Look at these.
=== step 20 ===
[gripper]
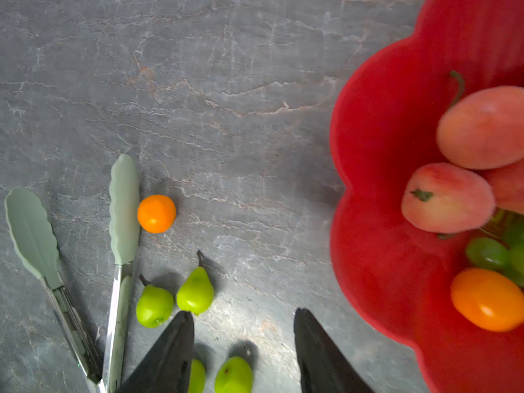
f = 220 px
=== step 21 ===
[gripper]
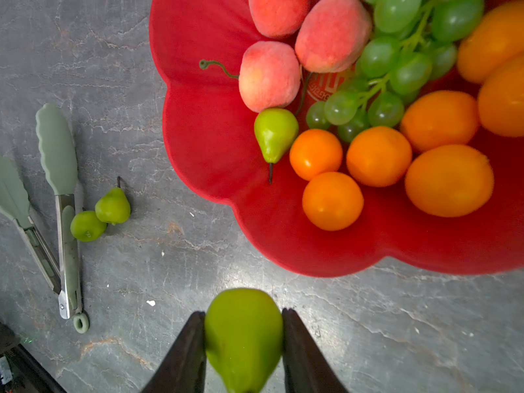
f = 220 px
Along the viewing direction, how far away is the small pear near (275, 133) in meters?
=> 0.147
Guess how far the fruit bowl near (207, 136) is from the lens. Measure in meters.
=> 0.157
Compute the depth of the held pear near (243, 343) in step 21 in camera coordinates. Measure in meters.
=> 0.074
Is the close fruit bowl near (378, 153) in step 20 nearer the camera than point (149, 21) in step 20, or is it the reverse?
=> close fruit bowl near (378, 153) in step 20
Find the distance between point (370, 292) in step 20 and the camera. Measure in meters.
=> 0.139
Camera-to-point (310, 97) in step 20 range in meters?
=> 0.189
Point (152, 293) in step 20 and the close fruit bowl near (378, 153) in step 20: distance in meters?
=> 0.207
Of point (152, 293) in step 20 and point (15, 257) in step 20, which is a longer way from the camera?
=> point (15, 257) in step 20
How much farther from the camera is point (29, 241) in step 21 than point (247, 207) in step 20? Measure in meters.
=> 0.056
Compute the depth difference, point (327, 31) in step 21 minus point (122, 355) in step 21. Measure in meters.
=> -0.117
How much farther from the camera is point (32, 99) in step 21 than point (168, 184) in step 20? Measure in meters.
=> 0.055
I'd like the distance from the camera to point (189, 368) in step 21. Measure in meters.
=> 0.066
